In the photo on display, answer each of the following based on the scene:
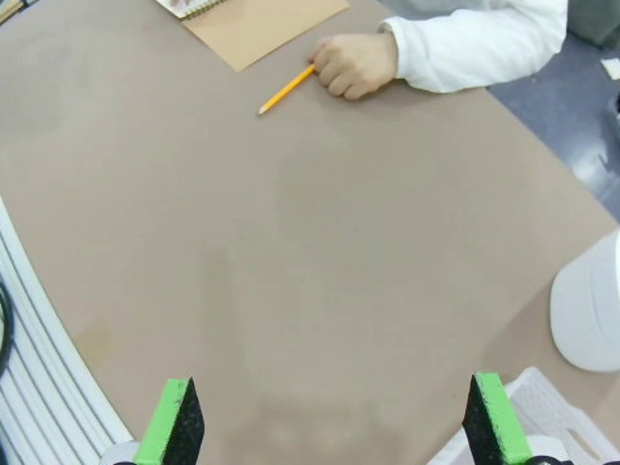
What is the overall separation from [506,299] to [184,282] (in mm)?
350

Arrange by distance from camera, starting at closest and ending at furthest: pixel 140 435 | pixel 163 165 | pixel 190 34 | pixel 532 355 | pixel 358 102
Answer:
1. pixel 140 435
2. pixel 532 355
3. pixel 163 165
4. pixel 358 102
5. pixel 190 34

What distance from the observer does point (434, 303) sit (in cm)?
48.6

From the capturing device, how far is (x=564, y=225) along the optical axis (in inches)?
20.70

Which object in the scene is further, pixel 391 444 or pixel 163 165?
pixel 163 165

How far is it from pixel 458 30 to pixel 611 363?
1.440ft

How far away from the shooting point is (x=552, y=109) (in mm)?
1709

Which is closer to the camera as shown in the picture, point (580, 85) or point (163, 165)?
point (163, 165)

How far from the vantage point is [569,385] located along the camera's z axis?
0.451m

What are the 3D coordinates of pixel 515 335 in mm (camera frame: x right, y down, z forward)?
(222, 111, 473)

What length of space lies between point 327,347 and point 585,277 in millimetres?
270

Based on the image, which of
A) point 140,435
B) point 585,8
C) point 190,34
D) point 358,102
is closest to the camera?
point 140,435

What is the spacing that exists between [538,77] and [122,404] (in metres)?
1.940

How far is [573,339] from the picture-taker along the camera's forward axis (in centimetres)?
43.4

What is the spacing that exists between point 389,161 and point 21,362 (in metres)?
0.584

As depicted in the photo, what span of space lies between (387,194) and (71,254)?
0.369m

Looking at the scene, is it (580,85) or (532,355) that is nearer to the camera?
(532,355)

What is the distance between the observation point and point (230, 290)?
489mm

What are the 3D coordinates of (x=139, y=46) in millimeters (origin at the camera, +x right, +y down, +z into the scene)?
(-246, -267, 619)

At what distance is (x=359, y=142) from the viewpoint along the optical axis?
56.0cm

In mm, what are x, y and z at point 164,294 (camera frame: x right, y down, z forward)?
(-154, 64, 486)

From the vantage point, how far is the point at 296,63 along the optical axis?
60.6cm

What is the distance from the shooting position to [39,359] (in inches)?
23.27
